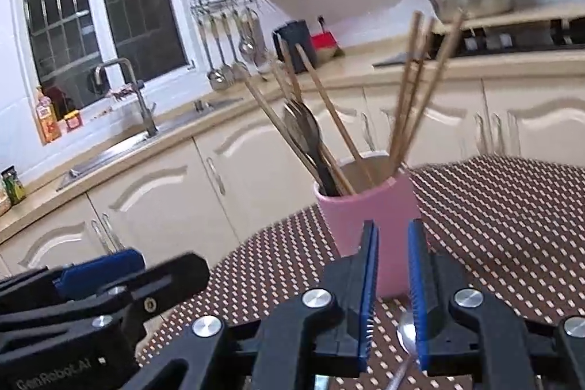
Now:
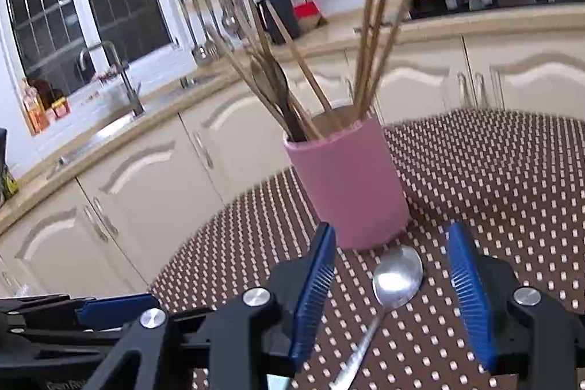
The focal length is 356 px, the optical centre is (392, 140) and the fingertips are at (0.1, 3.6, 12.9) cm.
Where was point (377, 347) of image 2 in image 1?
out of view
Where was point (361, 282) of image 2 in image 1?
[387, 330]
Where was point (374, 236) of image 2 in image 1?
[397, 285]
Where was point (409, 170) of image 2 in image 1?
[431, 218]
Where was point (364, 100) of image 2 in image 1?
[398, 156]
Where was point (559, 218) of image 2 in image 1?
[578, 272]
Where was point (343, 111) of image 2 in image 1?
[373, 162]
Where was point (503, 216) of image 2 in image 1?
[524, 269]
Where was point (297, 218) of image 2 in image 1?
[319, 257]
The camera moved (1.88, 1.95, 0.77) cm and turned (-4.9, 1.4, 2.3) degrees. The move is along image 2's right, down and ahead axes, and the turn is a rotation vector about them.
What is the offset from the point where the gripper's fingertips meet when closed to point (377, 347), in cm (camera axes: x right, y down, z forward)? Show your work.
Match in image 1: out of view, so can't triangulate
Depth by eye ≈ 20.2 cm
Right of the camera ≈ -1.0 cm
Down from the camera ≈ 13.4 cm
From the fingertips = (right, down, depth) − fingertips = (-1.0, 13.4, 20.2) − (0.1, 3.6, 12.9) = (-1.1, 9.8, 7.3) cm
Would closing now pinch that exact spot? no
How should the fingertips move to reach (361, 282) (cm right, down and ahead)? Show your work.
Match in image 1: (387, 330)
Lens distortion: too large to triangulate
Depth by eye ≈ 25.9 cm
Right of the camera ≈ -2.4 cm
Down from the camera ≈ 11.0 cm
From the fingertips = (right, down, depth) − fingertips = (-2.4, 11.0, 25.9) − (0.1, 3.6, 12.9) = (-2.5, 7.4, 13.0) cm
Would closing now pinch that exact spot? no
